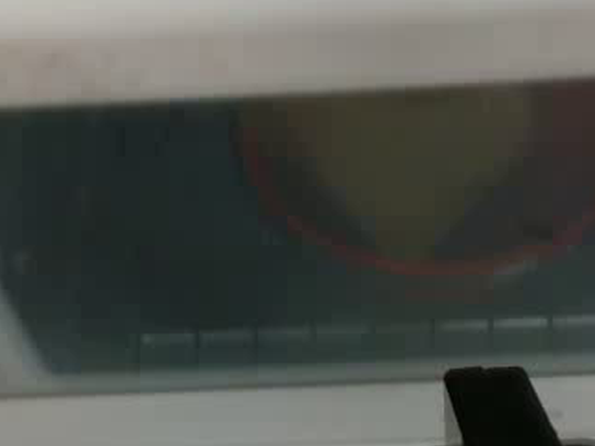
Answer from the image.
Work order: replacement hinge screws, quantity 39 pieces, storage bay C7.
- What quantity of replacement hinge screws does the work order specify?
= The work order specifies 39 pieces.
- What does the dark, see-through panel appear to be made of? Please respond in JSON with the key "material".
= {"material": "glass or clear plastic"}
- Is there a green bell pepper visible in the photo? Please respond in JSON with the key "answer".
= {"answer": "no"}
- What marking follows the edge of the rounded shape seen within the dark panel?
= A thin red curved line follows its edge.
- In the actual world, the spot at pixel [280, 43] is how far from the spot at [317, 17] in inches?
= 0.3
- What's the depth of the spot at pixel [385, 41] in this frame in inches?
= 7.6
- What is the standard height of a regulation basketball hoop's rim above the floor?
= The rim of a regulation basketball hoop stands 10 feet, or about 3.05 metres, above the floor.
